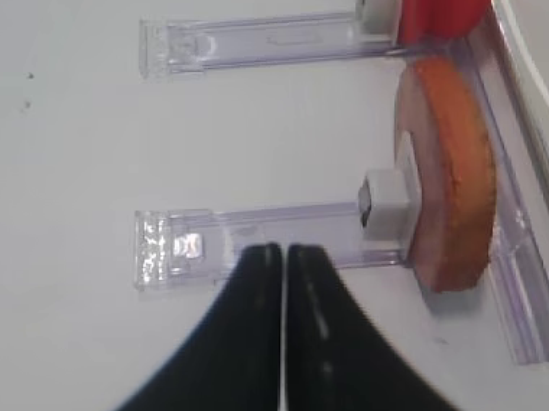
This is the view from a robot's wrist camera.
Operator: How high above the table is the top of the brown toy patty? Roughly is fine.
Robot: 10 cm.
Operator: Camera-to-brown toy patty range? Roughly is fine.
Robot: 26 cm.
